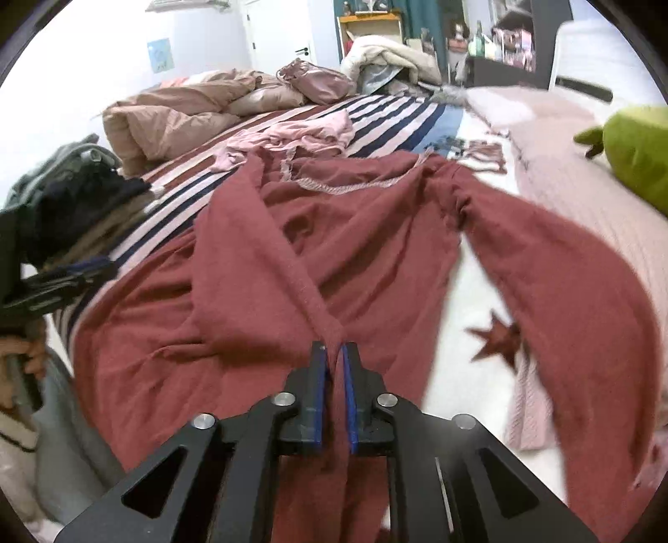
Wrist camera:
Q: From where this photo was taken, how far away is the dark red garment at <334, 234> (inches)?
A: 8.2 inches
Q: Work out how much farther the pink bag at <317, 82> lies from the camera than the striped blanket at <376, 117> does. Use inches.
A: 6.3 inches
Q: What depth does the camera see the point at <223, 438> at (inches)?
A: 2.5 inches
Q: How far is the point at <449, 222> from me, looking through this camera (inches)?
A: 8.7 inches
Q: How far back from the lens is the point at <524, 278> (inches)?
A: 5.7 inches
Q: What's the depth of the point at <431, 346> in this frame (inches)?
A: 5.7 inches
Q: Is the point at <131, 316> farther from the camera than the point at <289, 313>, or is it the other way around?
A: The point at <131, 316>
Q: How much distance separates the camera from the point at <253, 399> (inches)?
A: 5.3 inches
